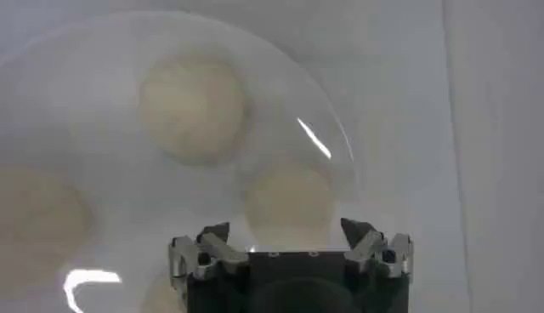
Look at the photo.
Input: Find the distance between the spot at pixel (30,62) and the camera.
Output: 0.177 metres
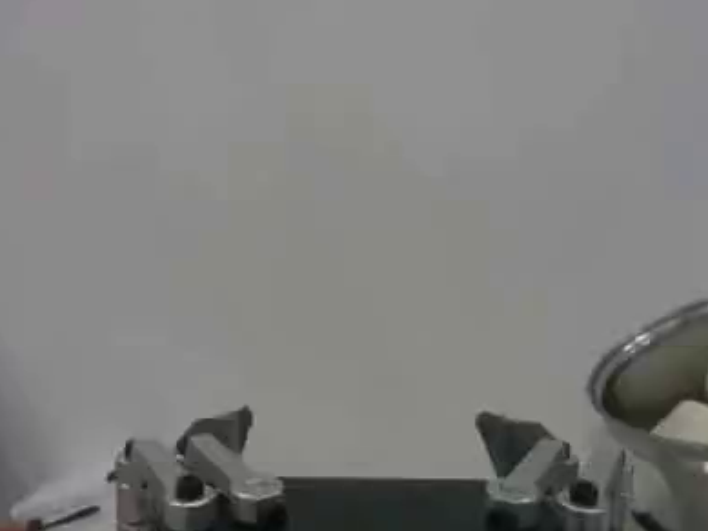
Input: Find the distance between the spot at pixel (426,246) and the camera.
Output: 0.692 metres
